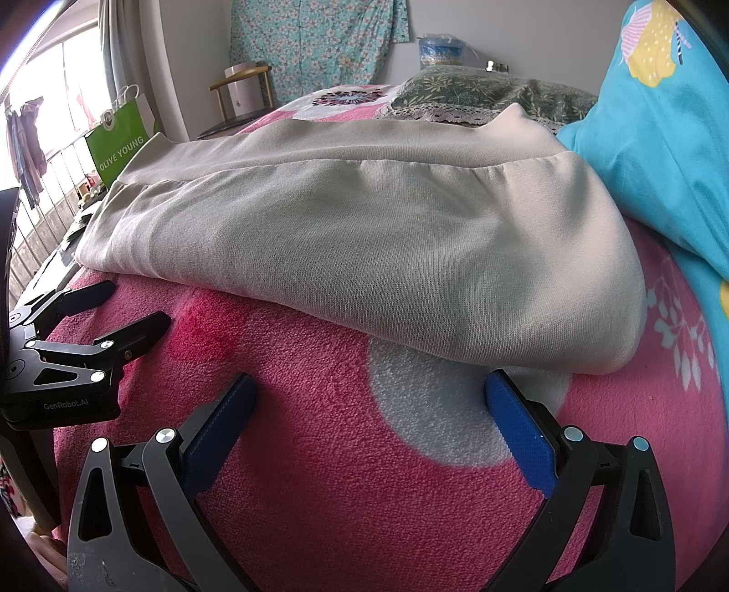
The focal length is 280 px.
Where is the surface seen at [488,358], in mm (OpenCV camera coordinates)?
(37, 19, 85)

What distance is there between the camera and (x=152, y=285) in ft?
0.431

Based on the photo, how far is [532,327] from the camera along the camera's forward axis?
0.262 ft

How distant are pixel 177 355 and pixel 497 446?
0.144 metres

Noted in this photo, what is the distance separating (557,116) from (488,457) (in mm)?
482

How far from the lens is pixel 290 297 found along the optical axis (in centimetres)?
9.5

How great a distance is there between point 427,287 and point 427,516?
0.080m

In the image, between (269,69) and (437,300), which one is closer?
(437,300)

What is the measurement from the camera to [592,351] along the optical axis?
0.077 metres

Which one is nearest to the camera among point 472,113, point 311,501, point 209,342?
point 311,501

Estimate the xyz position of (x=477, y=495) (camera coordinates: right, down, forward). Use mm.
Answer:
(37, 70, 77)

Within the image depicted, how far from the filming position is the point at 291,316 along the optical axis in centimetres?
12.2

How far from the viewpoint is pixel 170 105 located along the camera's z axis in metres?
1.191

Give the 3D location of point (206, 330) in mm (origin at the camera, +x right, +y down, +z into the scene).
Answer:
(-79, 15, 116)

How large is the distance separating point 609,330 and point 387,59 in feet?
6.382

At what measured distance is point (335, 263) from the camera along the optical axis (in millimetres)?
91

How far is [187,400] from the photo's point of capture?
96mm

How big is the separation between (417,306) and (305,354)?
5.4 centimetres

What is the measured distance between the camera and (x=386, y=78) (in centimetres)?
139.8

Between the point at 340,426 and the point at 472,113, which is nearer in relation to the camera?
the point at 340,426

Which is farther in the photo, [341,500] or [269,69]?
[269,69]

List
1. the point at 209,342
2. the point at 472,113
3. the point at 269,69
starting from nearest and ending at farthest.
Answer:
the point at 209,342 < the point at 472,113 < the point at 269,69

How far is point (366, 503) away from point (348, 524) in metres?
0.011
